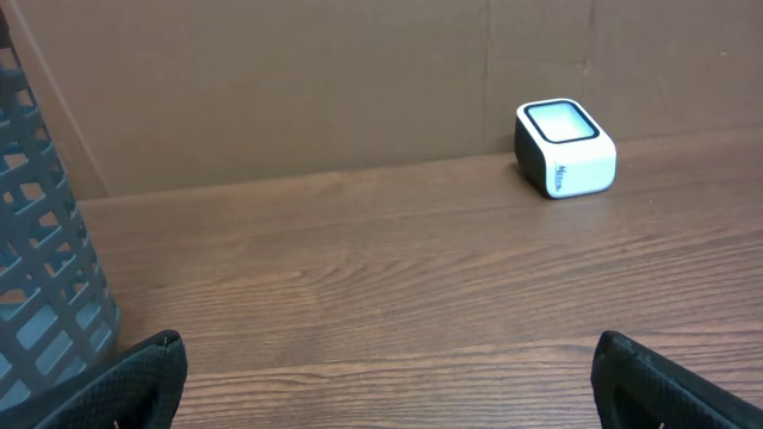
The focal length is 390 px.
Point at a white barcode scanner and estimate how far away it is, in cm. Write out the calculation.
Location: (565, 150)
Endpoints: (517, 154), (612, 140)
Apparent size = sqrt((612 - 517)**2 + (154 - 140)**2) = 96 px
Actual size ~ 11.5 cm
Depth = focal length * actual size / apparent size = 390 * 11.5 / 96 = 46.7 cm
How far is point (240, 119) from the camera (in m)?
0.601
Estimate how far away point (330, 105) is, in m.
0.589
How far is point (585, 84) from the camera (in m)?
0.573
